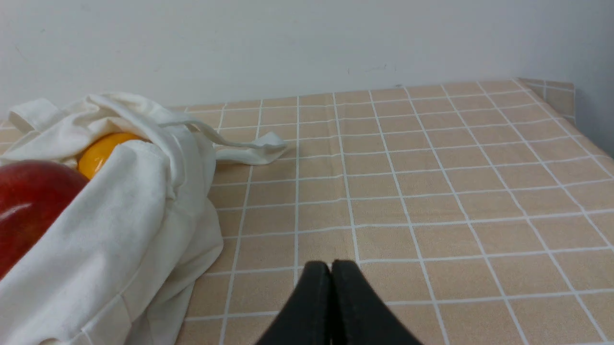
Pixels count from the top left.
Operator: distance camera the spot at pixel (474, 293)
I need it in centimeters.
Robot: 10.1 centimeters.
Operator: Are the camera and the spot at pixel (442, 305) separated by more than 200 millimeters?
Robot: Yes.
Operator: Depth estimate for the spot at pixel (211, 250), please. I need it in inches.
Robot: 12.7 inches.
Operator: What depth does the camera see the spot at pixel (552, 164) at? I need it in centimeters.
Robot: 42.2 centimeters.
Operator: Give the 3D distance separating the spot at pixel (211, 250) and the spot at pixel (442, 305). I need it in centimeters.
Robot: 16.8 centimeters.
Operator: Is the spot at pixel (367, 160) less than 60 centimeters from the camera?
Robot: Yes.
